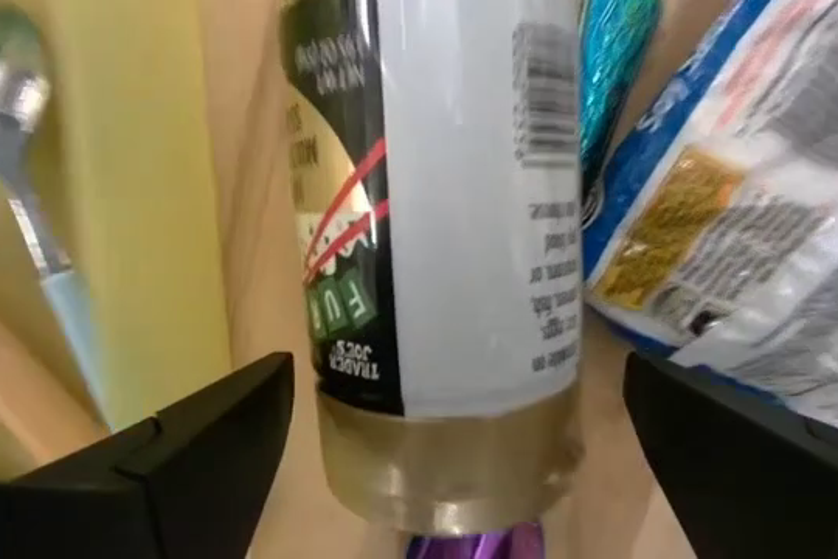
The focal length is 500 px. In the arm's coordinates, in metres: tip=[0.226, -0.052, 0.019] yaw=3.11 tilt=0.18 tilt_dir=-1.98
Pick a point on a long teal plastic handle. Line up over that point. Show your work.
Long teal plastic handle: pixel (65, 292)
Going straight down, the gripper lands at: (463, 372)
Gap right in the image ≈ -0.099 m
Gap up in the image ≈ 0.015 m
Image right, in the arm's axes = (cos(yaw), sin(yaw)) = (cos(3.11), sin(3.11)) = (-1.000, 0.032)
Image up, in the arm's axes = (-sin(yaw), cos(yaw)) = (-0.032, -1.000)
Move = gap right * image right + gap up * image up = -0.099 * (-1.000, 0.032) + 0.015 * (-0.032, -1.000) = (0.099, -0.018) m
New position = tip + move = (0.226, -0.052) + (0.099, -0.018) = (0.325, -0.070) m
Distance to move = sqrt(0.099^2 + (-0.018)^2) = 0.101 m
Already lined up (within 0.02 m)? 0.101 >= 0.02, so no
